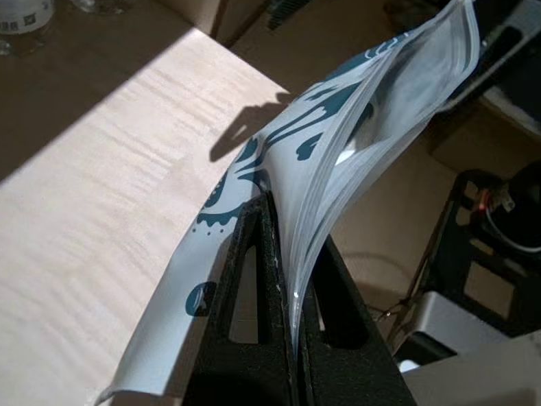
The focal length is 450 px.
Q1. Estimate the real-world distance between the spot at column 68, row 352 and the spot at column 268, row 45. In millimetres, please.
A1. 1560 mm

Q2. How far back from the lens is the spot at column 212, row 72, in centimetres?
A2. 40.0 cm

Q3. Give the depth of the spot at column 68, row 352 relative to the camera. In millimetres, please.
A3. 249 mm

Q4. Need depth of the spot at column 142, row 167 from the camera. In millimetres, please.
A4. 327 mm

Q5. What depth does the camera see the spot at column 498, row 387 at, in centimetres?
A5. 28.6 cm

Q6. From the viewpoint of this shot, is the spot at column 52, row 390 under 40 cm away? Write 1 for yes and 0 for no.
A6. 1

